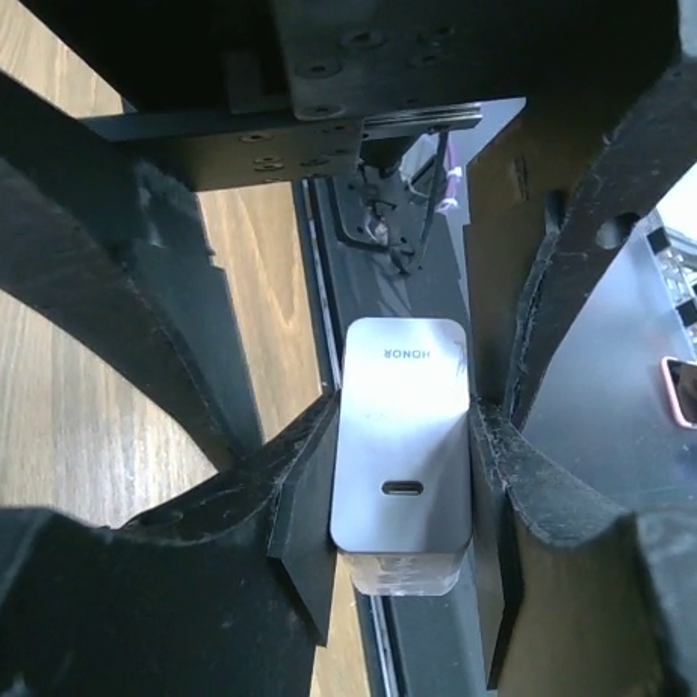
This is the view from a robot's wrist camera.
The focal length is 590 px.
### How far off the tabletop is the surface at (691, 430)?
~0 mm

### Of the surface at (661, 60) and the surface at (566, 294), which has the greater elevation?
The surface at (661, 60)

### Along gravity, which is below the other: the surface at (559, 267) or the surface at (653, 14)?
The surface at (559, 267)

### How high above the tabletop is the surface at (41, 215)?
~228 mm

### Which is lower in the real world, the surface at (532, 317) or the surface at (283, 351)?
The surface at (283, 351)

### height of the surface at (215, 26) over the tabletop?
~235 mm

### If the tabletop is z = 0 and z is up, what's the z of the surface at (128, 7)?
~233 mm

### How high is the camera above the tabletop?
~294 mm

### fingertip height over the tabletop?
~183 mm

